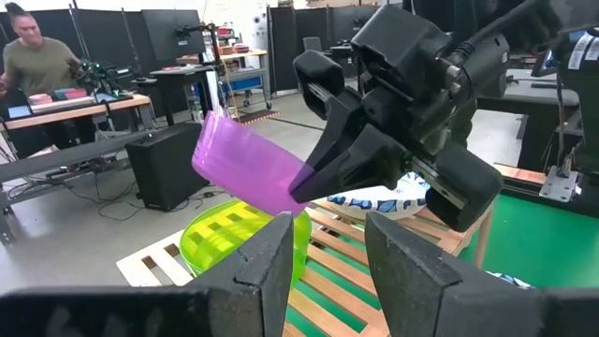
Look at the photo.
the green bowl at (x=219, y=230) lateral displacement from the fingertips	Left by 11.0 centimeters.
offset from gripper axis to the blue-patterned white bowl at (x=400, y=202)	Right by 8.9 centimeters / down by 7.9 centimeters.
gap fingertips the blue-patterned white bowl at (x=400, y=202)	21.7 centimeters.
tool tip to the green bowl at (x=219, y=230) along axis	21.9 centimeters.
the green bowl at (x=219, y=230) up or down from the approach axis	Down.
